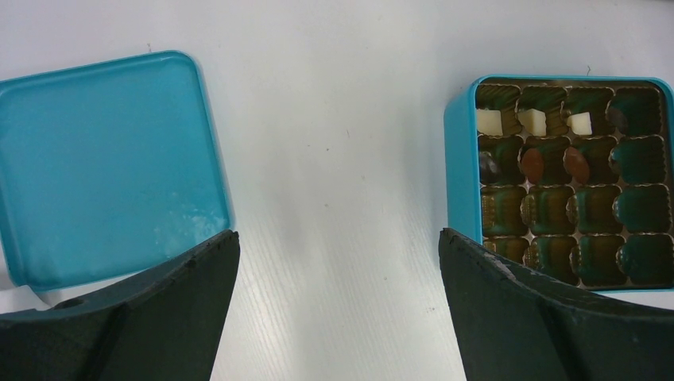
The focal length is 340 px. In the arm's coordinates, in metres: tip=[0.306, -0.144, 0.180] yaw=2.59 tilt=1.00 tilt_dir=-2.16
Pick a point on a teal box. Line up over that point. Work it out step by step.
Teal box: at (461, 159)
Where the gripper would land: (329, 232)
Gap right in the image ≈ 0.112 m
Gap up in the image ≈ 0.062 m
Image right, in the arm's axes = (cos(yaw), sin(yaw)) = (cos(2.59), sin(2.59)) = (-0.852, 0.524)
Image up, in the arm's axes = (-sin(yaw), cos(yaw)) = (-0.524, -0.852)
Move = gap right × image right + gap up × image up = 0.112 × (-0.852, 0.524) + 0.062 × (-0.524, -0.852) = (-0.128, 0.006) m
Goal = tip + move = (0.306, -0.144) + (-0.128, 0.006) = (0.178, -0.138) m
Length of the move = √((-0.128)² + 0.006²) = 0.128 m
Lined up to begin with (within 0.02 m)? 0.128 ≥ 0.02, so no
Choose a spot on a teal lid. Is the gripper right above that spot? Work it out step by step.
Teal lid: at (103, 159)
Where the gripper would land: (329, 232)
Gap right in the image ≈ -0.203 m
Gap up in the image ≈ 0.067 m
Image right, in the arm's axes = (cos(yaw), sin(yaw)) = (cos(2.59), sin(2.59)) = (-0.852, 0.524)
Image up, in the arm's axes = (-sin(yaw), cos(yaw)) = (-0.524, -0.852)
Move = gap right × image right + gap up × image up = -0.203 × (-0.852, 0.524) + 0.067 × (-0.524, -0.852) = (0.138, -0.163) m
Goal = tip + move = (0.306, -0.144) + (0.138, -0.163) = (0.444, -0.307) m
Length of the move = √(0.138² + (-0.163)²) = 0.214 m
Lined up (within 0.02 m)? 0.214 ≥ 0.02, so no
